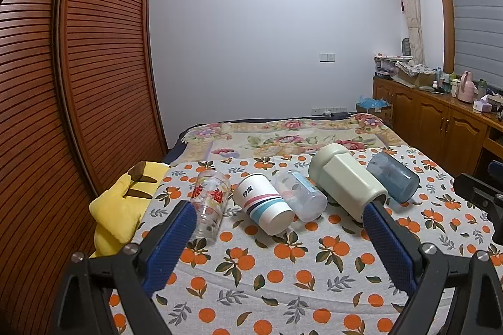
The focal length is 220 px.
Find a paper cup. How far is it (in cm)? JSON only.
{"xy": [255, 194], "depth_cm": 31.6}
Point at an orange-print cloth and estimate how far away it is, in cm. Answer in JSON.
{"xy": [310, 291], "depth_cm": 22.0}
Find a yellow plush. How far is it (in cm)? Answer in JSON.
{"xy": [118, 210], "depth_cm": 42.4}
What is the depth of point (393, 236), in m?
0.08
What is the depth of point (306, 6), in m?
1.91
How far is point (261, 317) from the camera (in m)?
0.19
